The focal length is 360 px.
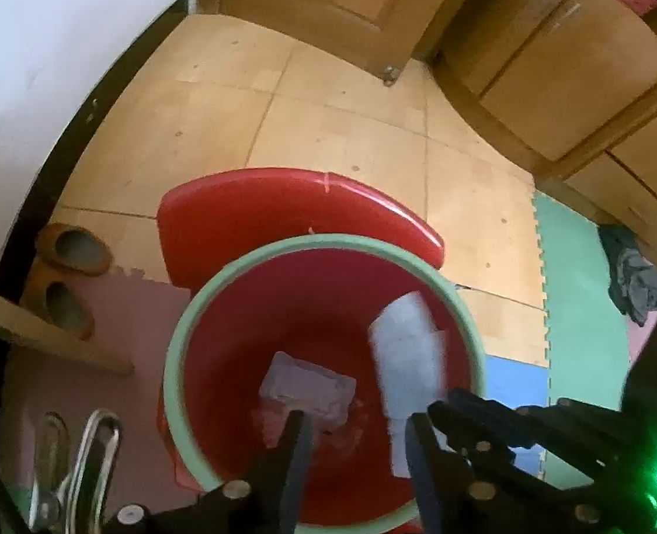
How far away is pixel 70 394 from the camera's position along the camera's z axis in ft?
1.873

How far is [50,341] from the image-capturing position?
32.3cm

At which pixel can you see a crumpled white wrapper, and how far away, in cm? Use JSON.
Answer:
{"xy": [309, 389], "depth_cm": 42.5}

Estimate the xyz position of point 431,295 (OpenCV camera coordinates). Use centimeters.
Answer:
(8.7, 2.3, 29.6)

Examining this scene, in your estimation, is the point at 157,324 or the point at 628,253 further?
the point at 628,253

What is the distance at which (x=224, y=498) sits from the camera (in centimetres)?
6.6

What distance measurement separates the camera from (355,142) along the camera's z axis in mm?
981

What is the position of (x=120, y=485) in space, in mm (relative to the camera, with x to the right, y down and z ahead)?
(-434, 409, 531)

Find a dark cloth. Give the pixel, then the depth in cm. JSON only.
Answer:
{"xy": [633, 276], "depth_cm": 104.8}

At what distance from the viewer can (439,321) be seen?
29.7 centimetres

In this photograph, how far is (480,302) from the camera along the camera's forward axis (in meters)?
0.884

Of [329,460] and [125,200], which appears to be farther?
[125,200]

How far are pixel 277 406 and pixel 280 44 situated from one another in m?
1.204

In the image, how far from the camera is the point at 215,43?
1047 millimetres

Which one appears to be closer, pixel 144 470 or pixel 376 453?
pixel 376 453

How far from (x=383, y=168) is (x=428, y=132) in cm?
26.1

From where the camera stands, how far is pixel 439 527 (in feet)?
0.194

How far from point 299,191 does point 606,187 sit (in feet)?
3.998

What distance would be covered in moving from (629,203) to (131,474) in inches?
67.60
